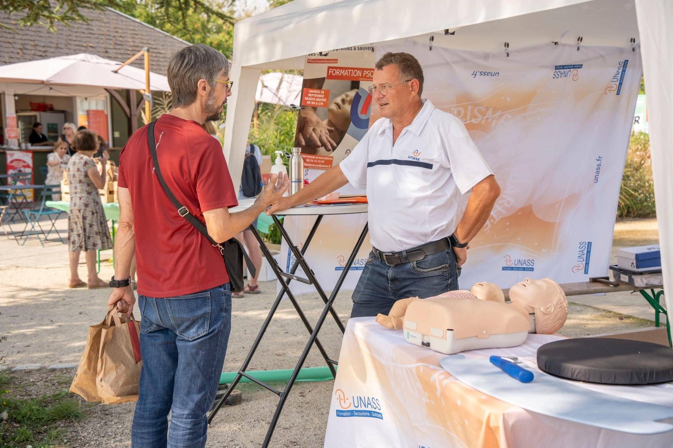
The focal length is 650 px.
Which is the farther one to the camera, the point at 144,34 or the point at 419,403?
the point at 144,34

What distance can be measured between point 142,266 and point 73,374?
8.52 ft

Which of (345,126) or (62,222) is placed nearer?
(345,126)

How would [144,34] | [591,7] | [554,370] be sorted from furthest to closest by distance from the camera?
[144,34], [591,7], [554,370]

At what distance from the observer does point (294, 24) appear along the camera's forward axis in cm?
327

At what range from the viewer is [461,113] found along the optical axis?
462 centimetres

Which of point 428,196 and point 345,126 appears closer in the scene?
point 428,196

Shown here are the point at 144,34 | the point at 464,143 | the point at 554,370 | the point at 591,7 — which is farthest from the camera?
the point at 144,34

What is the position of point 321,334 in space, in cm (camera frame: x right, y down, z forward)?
(-13, 93, 553)

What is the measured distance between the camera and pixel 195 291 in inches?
91.1

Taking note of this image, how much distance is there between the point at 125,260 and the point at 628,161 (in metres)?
11.0

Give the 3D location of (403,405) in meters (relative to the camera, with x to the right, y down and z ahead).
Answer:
(0.21, 0.57, 2.06)

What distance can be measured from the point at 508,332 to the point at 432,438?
1.33 feet

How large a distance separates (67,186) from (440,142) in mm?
6626

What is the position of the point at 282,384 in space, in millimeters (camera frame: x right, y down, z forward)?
(-361, 1064, 4336)

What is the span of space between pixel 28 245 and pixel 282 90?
6.97m

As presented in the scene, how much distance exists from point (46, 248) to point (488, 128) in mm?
7520

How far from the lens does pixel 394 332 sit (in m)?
2.25

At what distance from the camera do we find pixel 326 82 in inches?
178

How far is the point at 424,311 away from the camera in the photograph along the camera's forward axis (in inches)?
79.8

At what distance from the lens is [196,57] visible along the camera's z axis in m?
2.34

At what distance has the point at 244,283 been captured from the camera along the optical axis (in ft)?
25.5

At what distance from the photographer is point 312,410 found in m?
3.91
